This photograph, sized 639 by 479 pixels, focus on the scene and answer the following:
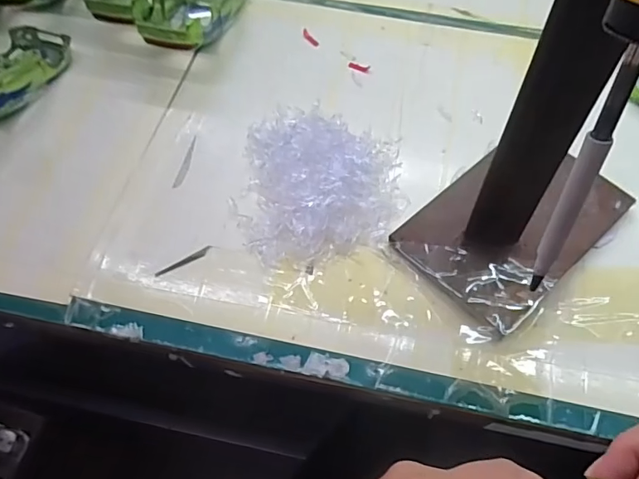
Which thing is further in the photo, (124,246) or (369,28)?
(369,28)

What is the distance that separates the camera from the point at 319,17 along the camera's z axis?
457mm

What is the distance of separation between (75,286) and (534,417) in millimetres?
302

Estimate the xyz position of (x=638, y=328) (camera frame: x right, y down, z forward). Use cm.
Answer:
(20.6, 5.7, 29.2)

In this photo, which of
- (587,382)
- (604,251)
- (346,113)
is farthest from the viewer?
(346,113)

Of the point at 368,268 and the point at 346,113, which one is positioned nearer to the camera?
the point at 368,268

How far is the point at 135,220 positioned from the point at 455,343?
0.24 metres

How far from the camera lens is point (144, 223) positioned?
1.168 feet

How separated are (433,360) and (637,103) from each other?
280 millimetres

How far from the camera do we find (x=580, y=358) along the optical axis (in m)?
0.28

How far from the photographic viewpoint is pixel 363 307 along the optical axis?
1.029 ft

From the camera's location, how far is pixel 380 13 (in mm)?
458

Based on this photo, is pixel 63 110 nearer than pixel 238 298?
No

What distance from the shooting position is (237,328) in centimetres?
31.2

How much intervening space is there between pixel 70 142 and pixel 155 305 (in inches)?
6.80

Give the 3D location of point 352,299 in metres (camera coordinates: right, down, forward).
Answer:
(0.022, 0.040, 0.317)

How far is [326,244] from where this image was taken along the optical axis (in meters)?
0.33

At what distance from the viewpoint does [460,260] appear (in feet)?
1.03

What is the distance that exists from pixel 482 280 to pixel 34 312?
291 mm

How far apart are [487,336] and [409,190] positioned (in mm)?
125

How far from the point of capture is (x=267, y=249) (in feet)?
1.10

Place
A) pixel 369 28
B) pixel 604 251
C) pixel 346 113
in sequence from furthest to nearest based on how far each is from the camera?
1. pixel 369 28
2. pixel 346 113
3. pixel 604 251

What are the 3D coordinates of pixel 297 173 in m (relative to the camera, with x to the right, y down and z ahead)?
(-0.015, -0.046, 0.356)
